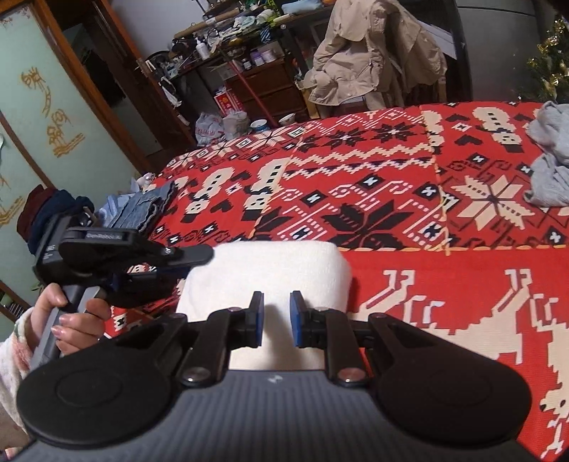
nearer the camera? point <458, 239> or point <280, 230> It's point <458, 239>.
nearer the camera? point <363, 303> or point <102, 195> It's point <363, 303>.
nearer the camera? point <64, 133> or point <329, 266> It's point <329, 266>.
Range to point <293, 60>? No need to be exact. 1.50 meters from the camera.
